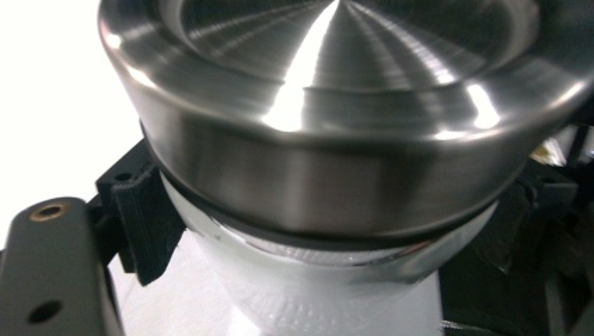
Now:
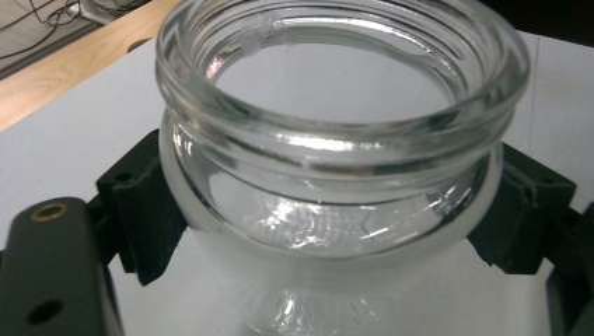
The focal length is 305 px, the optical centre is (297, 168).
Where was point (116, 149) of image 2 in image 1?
out of view
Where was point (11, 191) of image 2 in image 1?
out of view
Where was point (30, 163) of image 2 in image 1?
out of view
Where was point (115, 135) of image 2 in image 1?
out of view
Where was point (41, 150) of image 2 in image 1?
out of view
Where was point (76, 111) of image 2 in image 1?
out of view
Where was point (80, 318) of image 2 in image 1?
on the gripper
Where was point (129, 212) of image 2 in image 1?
on the gripper
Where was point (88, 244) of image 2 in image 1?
on the gripper
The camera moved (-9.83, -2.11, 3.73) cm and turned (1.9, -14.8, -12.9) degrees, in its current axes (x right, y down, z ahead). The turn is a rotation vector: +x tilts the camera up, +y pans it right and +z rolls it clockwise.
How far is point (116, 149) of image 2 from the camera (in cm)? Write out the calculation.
Same point in image 1: out of view, so can't triangulate
Depth: about 24.2 cm
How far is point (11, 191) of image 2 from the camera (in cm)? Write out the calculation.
Same point in image 1: out of view, so can't triangulate
Depth: about 21.4 cm
